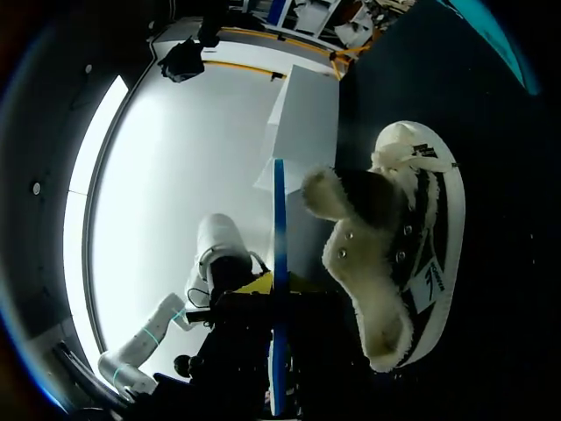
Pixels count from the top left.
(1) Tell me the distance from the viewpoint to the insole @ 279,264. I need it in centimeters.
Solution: roughly 9.9 cm
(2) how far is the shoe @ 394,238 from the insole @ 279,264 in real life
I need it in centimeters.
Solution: roughly 7.2 cm
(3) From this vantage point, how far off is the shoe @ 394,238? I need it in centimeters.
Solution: roughly 9.7 cm
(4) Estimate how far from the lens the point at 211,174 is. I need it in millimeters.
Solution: roughly 1449 mm
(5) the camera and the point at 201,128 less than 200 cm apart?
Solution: yep
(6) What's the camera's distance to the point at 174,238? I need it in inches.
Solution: roughly 53.8 in
